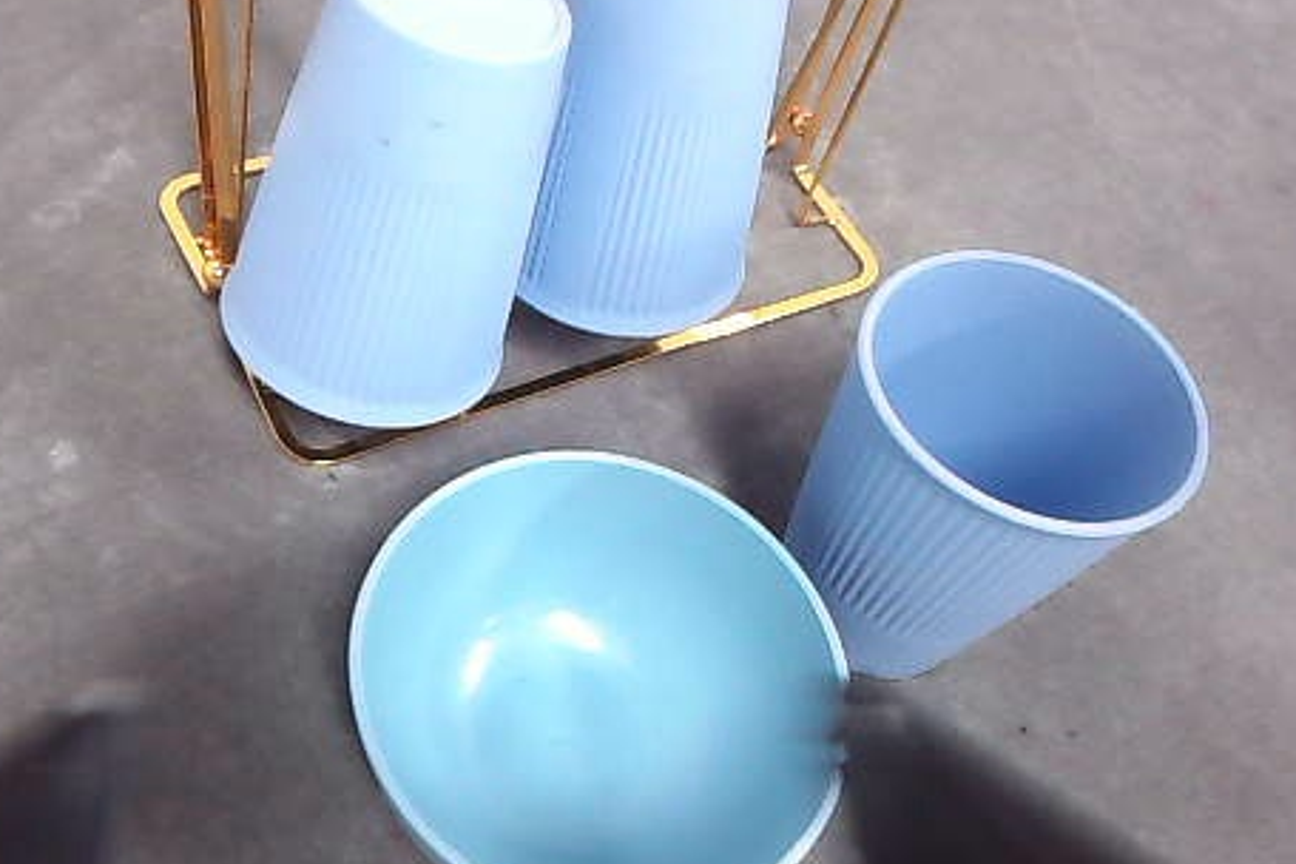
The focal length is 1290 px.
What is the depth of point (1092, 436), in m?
0.34
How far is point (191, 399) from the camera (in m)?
0.41
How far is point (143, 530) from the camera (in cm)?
37.7
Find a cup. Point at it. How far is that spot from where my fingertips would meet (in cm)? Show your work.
Where the fingertips would meet: at (488, 720), depth ≈ 12.3 cm
Cup: at (1016, 424), depth ≈ 35.8 cm
Forward = object depth − fingertip depth = 35.8 − 12.3 = 23.5 cm
Right of the fingertips ≈ 14.7 cm
Down from the fingertips ≈ -2.6 cm
Straight-line distance = √(forward² + right² + down²) = √(23.5² + 14.7² + (-2.6)²) = 27.8 cm
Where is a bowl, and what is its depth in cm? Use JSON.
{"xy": [601, 672], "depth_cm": 35.6}
